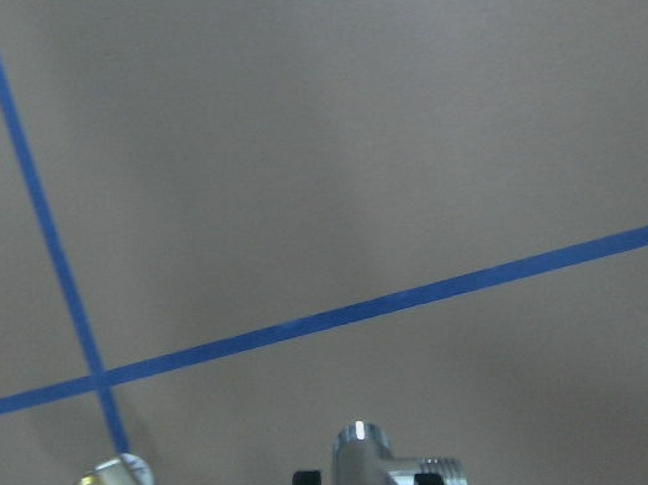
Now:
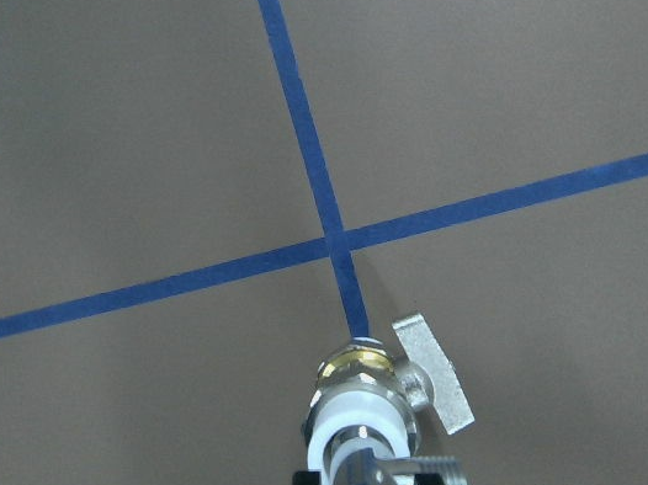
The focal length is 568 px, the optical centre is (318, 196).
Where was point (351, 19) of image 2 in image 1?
[101, 204]
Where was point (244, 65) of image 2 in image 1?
[24, 240]
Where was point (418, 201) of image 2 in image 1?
[157, 348]
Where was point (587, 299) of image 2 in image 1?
[285, 427]
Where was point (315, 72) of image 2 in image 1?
[77, 245]
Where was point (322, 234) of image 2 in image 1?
[86, 373]
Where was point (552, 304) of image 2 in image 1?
[259, 430]
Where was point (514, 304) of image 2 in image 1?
[231, 430]
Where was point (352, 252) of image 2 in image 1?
[112, 388]
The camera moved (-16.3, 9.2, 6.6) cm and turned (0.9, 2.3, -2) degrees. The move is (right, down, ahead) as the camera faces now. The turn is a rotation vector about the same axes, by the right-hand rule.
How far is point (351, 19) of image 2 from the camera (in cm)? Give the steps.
Same point in image 1: (101, 204)
Lens distortion: small
Without the rotation = (101, 204) rotated by (-0.9, -2.3, 2) degrees = (74, 205)
Parallax in x = 74 - 351 = -277 px
Pixels from centre = 74 - 318 = -244 px
Depth = (focal length · move right - pixels from centre · move ahead) / parallax = (568 · (-16.3) - (-244) · 6.6) / (-277) = (-9258.4 - (-1610.4)) / (-277) = -7648 / (-277) = 27.6 cm
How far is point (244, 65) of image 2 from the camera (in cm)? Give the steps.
Same point in image 1: (24, 240)
Lens distortion: small
Without the rotation = (24, 240) rotated by (-0.9, -2.3, 2) degrees = (-7, 239)
Parallax in x = -7 - 244 = -251 px
Pixels from centre = -7 - 318 = -325 px
Depth = (focal length · move right - pixels from centre · move ahead) / parallax = (568 · (-16.3) - (-325) · 6.6) / (-251) = (-9258.4 - (-2145)) / (-251) = -7113.4 / (-251) = 28.3 cm
